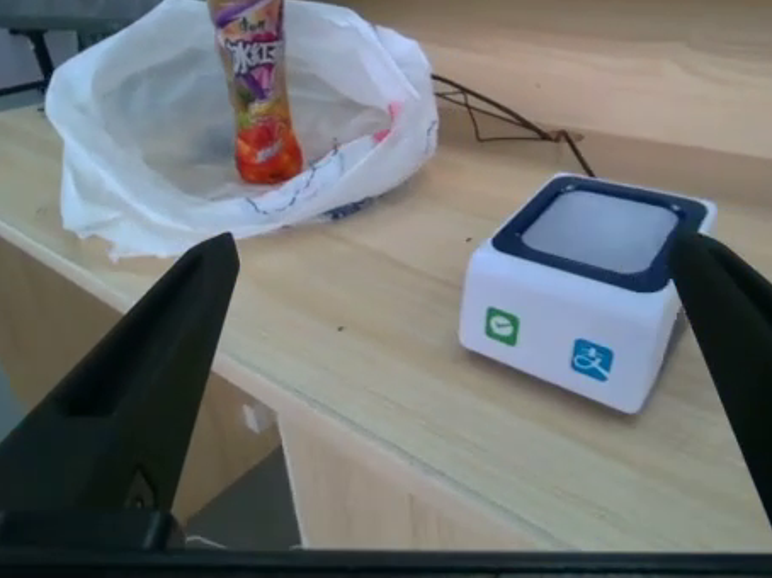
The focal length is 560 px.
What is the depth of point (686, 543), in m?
0.219
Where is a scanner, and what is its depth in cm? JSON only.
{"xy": [580, 315], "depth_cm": 26.3}
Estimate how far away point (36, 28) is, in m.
0.819
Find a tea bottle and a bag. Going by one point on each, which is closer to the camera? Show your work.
Tea bottle: pixel (257, 85), depth ≈ 50.0 cm
Bag: pixel (130, 187), depth ≈ 43.5 cm
Comparison: 43.5 < 50.0
Closer: bag
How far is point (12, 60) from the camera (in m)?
0.937
